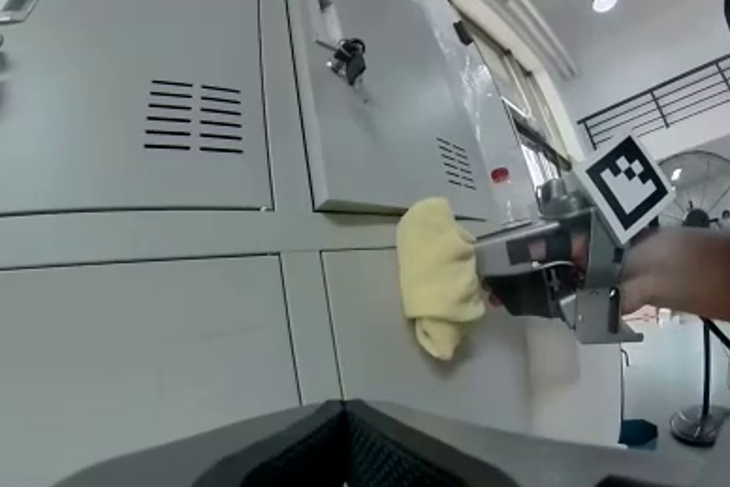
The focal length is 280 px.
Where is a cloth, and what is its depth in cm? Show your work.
Location: (437, 266)
Edge pixels: (401, 285), (475, 272)
Span in the image = √((475 - 401)² + (285 - 272)²) = 75 px
Actual span ≈ 6.2 cm
Distance from the camera = focal length · actual span / span in the image = 280 · 6.2 / 75 = 23.1 cm
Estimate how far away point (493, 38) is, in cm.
347.4
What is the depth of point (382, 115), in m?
0.26
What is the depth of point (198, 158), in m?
0.17
